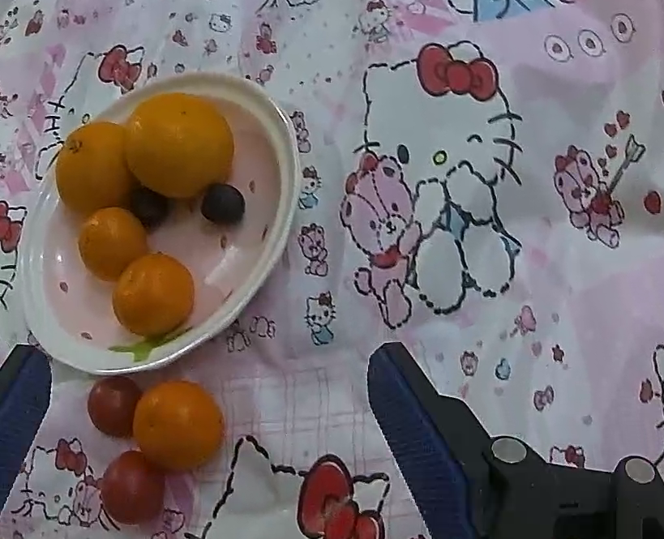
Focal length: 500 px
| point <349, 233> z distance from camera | 23.8 centimetres |
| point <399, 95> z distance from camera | 24.5 centimetres |
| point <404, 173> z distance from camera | 23.6 centimetres |
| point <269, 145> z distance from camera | 26.8 centimetres |
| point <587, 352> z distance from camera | 18.6 centimetres |
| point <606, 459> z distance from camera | 16.5 centimetres |
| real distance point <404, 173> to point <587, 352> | 11.9 centimetres |
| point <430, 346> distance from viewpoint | 20.9 centimetres |
